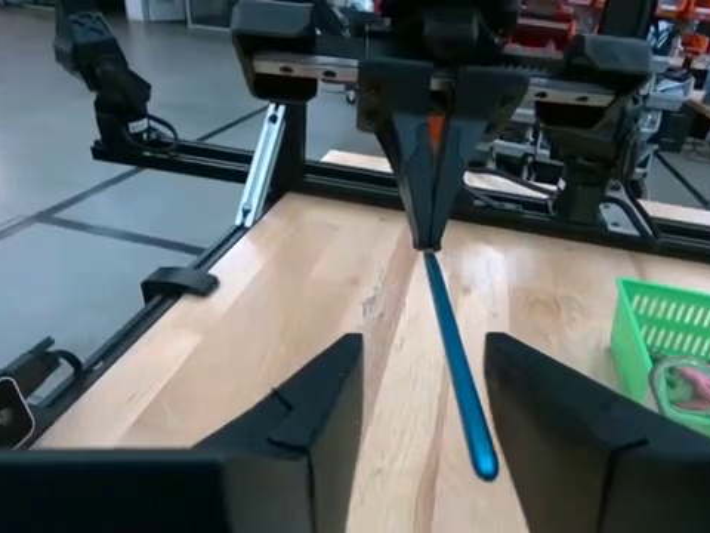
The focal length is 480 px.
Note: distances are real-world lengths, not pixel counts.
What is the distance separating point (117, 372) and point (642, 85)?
1.167 ft

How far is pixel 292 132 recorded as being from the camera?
23.17 inches

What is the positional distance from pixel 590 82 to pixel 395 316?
0.25 meters

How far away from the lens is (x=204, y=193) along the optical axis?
2604 millimetres

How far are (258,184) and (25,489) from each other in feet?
1.76

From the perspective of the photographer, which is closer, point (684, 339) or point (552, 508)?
point (552, 508)

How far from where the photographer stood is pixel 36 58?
4698 millimetres

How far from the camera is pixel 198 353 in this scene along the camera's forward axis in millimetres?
360

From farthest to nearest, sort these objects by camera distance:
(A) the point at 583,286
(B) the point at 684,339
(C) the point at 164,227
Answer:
(C) the point at 164,227 → (A) the point at 583,286 → (B) the point at 684,339

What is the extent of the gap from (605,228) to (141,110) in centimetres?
60.7

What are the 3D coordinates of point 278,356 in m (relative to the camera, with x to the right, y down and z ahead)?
(-0.057, 0.067, 0.362)

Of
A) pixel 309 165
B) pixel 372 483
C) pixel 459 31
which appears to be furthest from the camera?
pixel 309 165

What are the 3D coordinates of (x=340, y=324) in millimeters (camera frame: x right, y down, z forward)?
(-11, 49, 398)

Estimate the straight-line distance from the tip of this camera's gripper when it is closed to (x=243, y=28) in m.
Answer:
0.15

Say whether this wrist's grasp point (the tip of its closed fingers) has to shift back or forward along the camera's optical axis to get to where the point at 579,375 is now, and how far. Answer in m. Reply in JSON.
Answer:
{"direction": "back", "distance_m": 0.029}

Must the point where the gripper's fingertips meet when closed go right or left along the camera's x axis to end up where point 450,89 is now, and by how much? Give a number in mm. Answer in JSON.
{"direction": "right", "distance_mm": 27}

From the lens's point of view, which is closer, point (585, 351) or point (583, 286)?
point (585, 351)

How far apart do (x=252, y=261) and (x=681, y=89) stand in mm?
2112

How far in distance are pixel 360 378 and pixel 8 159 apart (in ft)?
11.11

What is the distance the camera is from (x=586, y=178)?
0.53m

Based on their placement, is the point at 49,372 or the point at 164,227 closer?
the point at 49,372

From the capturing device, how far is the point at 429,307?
0.43 meters

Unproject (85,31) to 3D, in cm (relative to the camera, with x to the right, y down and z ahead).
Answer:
(-31.3, -27.2, 56.6)

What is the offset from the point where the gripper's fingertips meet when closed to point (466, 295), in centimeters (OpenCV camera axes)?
(9.0, 0.8, 34.0)

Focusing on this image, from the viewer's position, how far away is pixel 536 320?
0.42m

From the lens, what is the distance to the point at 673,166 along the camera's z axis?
12.248 ft

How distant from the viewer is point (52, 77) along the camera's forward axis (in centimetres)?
424.3
